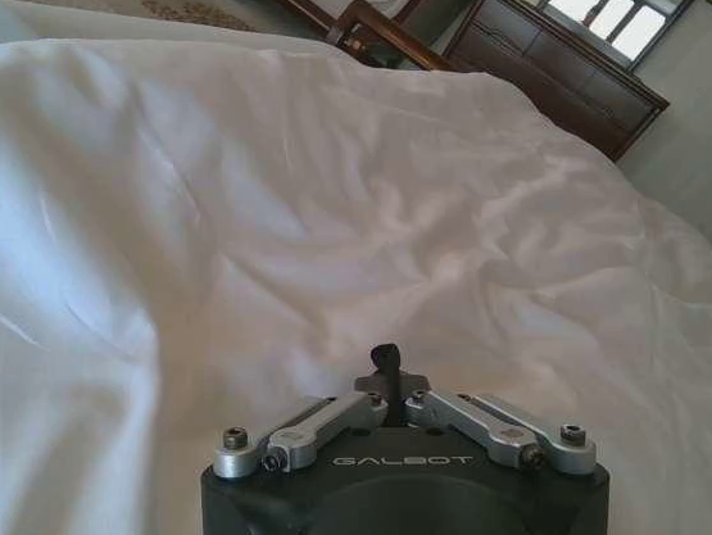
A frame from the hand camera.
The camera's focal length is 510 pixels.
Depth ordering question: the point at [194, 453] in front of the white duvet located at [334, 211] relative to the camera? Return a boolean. true
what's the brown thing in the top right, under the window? It's a dark wooden dresser with drawers.
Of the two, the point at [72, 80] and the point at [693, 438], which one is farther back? the point at [693, 438]
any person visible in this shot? No, there's nobody in view.
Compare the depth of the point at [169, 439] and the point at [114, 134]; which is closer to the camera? the point at [169, 439]
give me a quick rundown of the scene The view is tilted and mostly filled by rumpled white bedding. A gripper with silver linkages sits at the bottom, with a small black item at its tips. Dark wooden furniture, a bit of patterned rug and a bright window show along the top.
